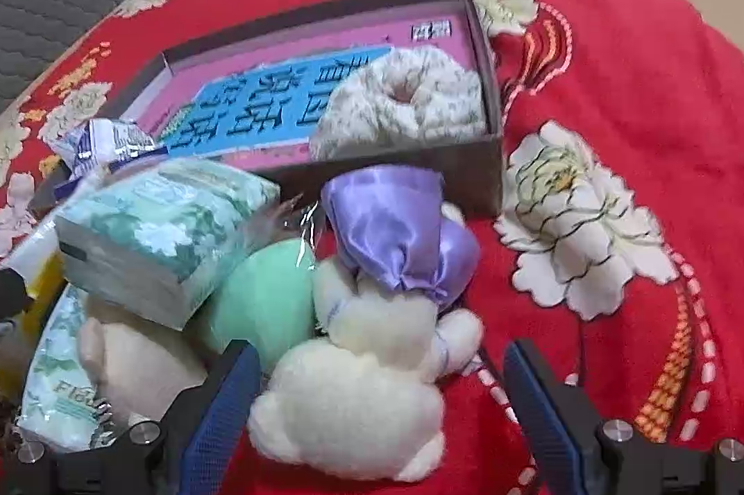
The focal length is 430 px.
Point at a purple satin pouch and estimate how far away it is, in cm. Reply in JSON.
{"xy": [395, 227], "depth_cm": 12.8}
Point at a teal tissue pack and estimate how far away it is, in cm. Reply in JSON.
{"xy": [166, 234], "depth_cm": 10.8}
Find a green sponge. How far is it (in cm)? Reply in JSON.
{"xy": [264, 304], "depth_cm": 13.0}
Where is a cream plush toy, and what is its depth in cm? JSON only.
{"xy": [360, 394], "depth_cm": 11.2}
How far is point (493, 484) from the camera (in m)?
0.11
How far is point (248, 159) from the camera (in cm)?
23.8
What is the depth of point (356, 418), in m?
0.11
